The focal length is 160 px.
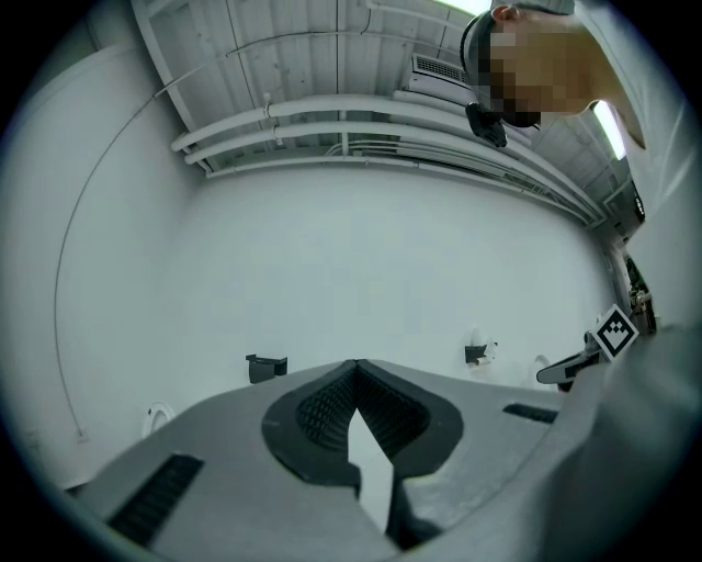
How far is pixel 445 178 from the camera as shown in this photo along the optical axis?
4.174 ft

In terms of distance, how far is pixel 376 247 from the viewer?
38.96 inches

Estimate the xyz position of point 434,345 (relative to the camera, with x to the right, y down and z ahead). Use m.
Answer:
(0.441, 0.352, 0.805)

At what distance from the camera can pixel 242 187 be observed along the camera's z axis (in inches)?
45.93

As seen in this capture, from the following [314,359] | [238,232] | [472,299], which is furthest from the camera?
[238,232]

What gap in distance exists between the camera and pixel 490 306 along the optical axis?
0.882 metres

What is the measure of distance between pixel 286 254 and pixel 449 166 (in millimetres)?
1604

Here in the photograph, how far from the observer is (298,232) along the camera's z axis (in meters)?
1.010

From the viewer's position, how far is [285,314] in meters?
0.835

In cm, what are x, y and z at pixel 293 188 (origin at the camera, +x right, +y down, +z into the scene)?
(-46.1, -71.3, 115.5)

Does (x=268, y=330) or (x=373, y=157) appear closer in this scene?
(x=268, y=330)

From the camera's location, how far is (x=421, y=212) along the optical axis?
110.8 cm

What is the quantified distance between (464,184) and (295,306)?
1755mm

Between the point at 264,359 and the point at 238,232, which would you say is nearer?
the point at 264,359

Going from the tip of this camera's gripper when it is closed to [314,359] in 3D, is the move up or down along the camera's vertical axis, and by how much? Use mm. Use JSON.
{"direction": "down", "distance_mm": 343}

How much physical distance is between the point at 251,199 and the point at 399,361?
1.512 m

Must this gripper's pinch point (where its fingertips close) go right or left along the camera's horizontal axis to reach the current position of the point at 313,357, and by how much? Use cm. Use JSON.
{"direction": "left", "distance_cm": 20.5}

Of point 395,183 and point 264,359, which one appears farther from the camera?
point 395,183

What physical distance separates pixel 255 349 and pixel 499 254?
1.753 metres

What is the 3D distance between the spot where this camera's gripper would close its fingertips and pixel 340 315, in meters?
0.751

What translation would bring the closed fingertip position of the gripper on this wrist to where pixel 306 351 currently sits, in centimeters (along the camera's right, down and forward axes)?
(-23.9, 30.8, 66.7)

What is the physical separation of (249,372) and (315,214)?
997mm

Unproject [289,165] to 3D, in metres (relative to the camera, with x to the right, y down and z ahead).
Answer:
(-0.564, -1.017, 1.247)

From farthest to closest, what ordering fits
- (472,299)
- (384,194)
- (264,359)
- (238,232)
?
(384,194) → (238,232) → (472,299) → (264,359)

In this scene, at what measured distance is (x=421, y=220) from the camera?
1082 mm

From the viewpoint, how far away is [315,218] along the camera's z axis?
1050 millimetres

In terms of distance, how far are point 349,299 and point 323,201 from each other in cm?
72.7
